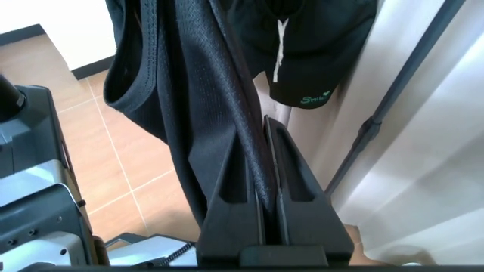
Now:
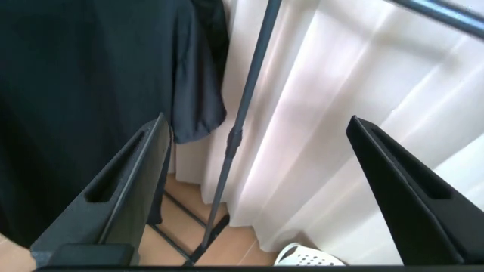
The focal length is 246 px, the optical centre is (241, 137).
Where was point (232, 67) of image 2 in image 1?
[373, 47]
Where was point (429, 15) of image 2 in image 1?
out of view
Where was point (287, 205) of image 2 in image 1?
[412, 217]
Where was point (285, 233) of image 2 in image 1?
[403, 247]
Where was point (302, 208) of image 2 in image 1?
[435, 226]
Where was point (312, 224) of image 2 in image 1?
[445, 248]
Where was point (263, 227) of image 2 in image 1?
[372, 232]
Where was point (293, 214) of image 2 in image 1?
[420, 229]
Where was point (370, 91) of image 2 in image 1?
out of view
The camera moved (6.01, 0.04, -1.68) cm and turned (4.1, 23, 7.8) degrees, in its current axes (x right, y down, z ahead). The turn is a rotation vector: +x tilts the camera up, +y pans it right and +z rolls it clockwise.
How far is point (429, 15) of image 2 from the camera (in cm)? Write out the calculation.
Match in image 1: out of view, so can't triangulate
Depth ≈ 29.9 cm
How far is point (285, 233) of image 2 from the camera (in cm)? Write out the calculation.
Match in image 1: (403, 247)
Lens distortion: small
With the camera's turn undone = (403, 247) rotated by (-4.1, -23, -7.8) degrees = (301, 235)
Shift in x = 301 - 285 = 16 px
Pixels from centre = 301 - 241 = 60 px
Depth = (focal length × move right - pixels from centre × move ahead) / shift = (246 × 6.01 - 60 × (-1.68)) / 16 = (1478.46 - (-100.8)) / 16 = 1579.26 / 16 = 98.7 cm
